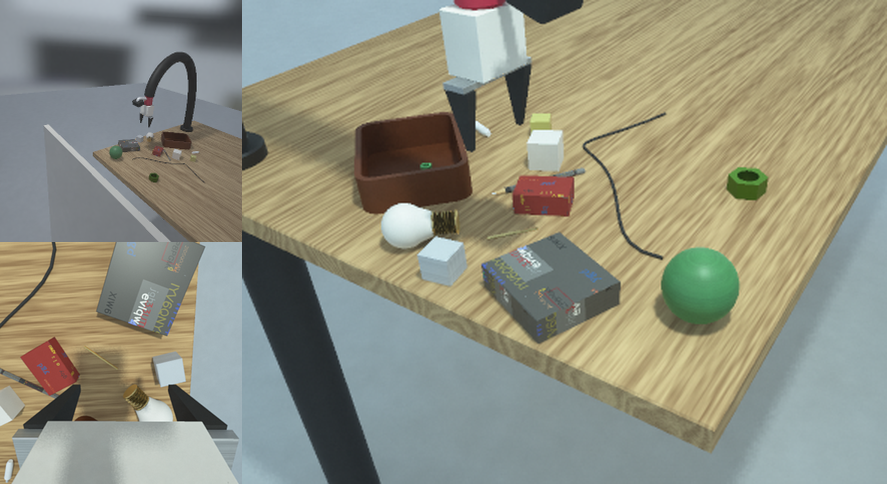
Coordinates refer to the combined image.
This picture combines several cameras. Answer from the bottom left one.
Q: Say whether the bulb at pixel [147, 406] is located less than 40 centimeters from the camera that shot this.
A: yes
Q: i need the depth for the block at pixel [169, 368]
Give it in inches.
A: about 9.5 inches
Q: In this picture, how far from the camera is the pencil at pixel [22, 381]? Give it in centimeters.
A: about 27.6 centimeters
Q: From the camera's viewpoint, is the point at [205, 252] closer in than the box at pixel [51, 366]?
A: no
